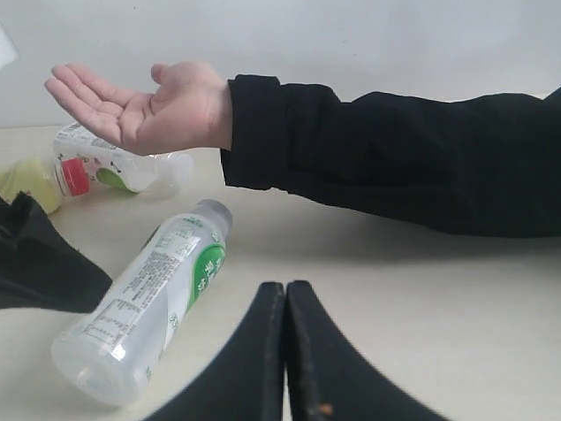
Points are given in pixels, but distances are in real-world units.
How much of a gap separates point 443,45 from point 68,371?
0.58 meters

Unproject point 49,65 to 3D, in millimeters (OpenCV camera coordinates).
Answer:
(-321, -202, 603)

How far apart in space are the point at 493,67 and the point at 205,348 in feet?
1.80

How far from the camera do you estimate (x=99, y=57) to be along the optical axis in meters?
0.60

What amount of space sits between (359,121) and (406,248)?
0.473 feet

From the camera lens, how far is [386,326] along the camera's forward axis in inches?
12.94

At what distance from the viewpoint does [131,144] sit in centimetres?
31.5

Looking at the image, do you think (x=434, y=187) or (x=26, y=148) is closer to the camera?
(x=434, y=187)

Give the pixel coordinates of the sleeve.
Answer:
[396, 148]

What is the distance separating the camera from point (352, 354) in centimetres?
8.2

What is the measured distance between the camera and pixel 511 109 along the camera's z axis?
0.32 m

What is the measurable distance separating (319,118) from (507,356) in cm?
20.8

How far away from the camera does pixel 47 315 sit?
0.36m

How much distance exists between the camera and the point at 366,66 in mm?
612

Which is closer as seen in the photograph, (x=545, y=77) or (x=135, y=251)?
(x=135, y=251)

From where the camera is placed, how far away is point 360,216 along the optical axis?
438mm

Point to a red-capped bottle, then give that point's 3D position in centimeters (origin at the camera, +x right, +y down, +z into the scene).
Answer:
[114,170], at (-17.4, -4.2, 45.6)

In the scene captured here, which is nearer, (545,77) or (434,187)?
(434,187)

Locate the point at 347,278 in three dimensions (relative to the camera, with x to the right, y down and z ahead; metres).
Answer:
(0.057, 0.057, 0.370)
